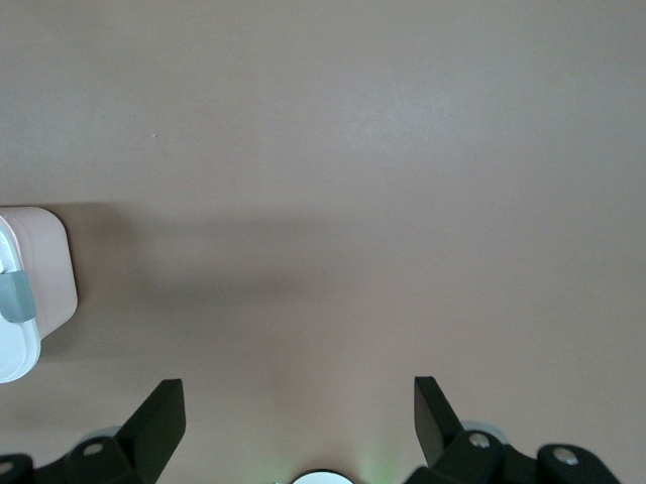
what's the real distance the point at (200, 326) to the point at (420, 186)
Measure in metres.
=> The point at (420, 186) lies at a distance from the point at (200, 326) of about 0.425 metres.
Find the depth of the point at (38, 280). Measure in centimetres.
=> The camera is separated from the point at (38, 280) by 52.9 centimetres.
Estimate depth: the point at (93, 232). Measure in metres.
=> Measured from the camera, the point at (93, 232) is 0.627 metres away.
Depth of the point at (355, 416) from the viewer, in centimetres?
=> In camera coordinates, the point at (355, 416) has a depth of 68.4 centimetres.
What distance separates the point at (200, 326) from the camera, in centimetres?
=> Relative to the camera, the point at (200, 326) sits at a depth of 65.6 centimetres.
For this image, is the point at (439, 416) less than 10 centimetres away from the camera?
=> no
